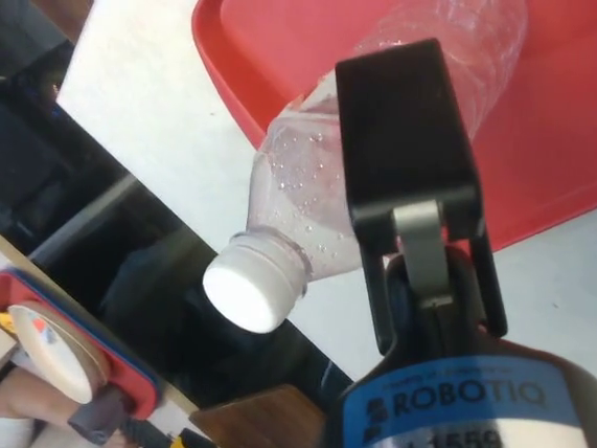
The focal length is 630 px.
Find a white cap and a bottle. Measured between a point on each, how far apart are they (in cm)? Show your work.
White cap: pixel (254, 282), depth ≈ 21.0 cm
Bottle: pixel (298, 240), depth ≈ 22.4 cm
Difference in the image plane ≈ 2.0 cm
Depth difference = 22.4 - 21.0 = 1.4 cm
Straight-line distance = √(difference in the image plane² + depth difference²) = √(2.0² + 1.4²) = 2.4 cm
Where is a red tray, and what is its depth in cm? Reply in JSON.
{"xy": [575, 136], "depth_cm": 36.6}
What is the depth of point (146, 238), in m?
2.221
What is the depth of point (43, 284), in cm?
113.1
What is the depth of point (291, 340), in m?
1.604
